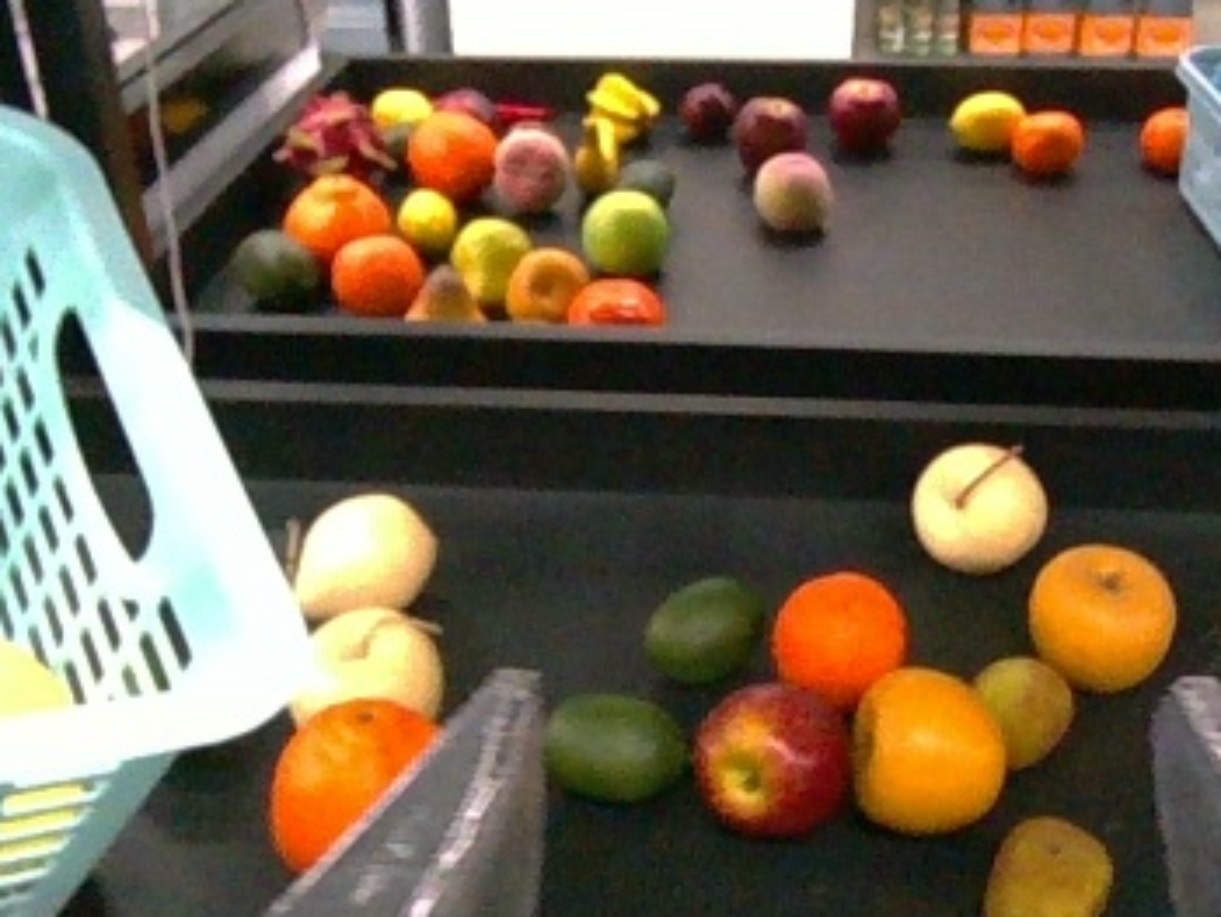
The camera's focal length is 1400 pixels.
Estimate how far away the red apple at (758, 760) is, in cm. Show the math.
Actual span ≈ 7.9 cm
Opposite edges: (695, 760), (849, 760)
Span in pixels = 849 − 695 = 154 px
Depth = focal length × actual span / span in pixels = 1400 × 7.9 / 154 = 71.8 cm
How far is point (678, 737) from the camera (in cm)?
74.9
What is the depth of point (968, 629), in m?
0.884
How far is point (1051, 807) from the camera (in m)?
0.752
